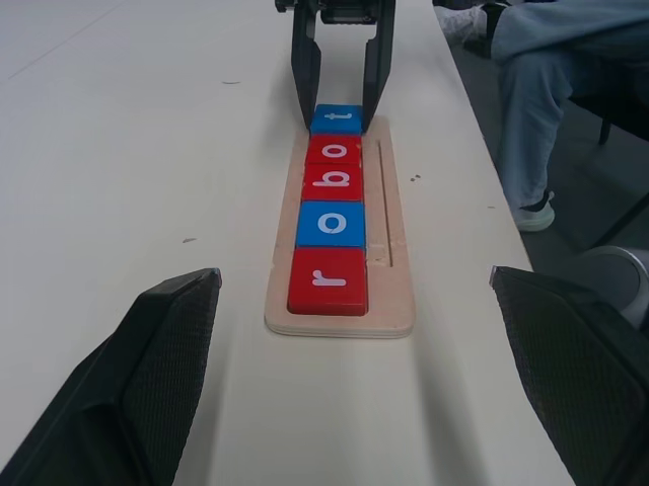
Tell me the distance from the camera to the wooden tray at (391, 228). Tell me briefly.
The camera is 19.6 centimeters from the wooden tray at (391, 228).
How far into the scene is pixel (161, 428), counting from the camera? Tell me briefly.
It's roughly 6.8 centimeters from the lens.
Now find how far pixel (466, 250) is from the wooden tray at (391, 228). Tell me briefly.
My estimate is 3.7 centimeters.
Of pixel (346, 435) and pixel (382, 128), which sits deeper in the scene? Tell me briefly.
Pixel (382, 128) sits farther back.
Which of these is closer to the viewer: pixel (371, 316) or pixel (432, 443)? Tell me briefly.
It's pixel (432, 443).
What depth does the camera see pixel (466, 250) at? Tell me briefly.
I'd say 19.1 centimeters.
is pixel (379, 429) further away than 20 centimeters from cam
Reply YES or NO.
NO
